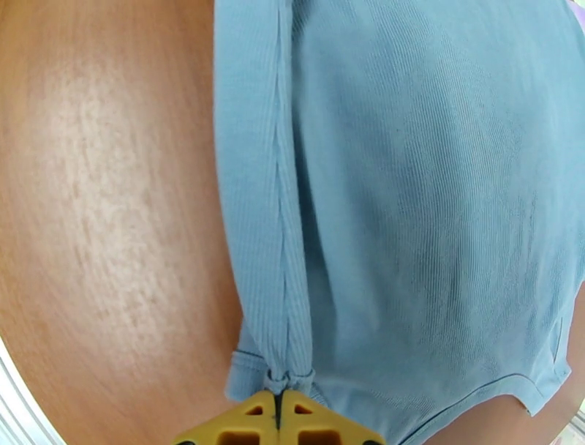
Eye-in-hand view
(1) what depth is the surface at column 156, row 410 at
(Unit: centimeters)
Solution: 13
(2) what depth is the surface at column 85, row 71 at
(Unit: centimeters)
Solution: 9
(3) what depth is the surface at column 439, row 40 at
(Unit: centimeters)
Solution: 11
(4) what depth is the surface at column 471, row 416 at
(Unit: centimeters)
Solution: 17
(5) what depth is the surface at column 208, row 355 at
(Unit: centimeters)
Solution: 13
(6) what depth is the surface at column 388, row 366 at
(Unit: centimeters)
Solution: 15
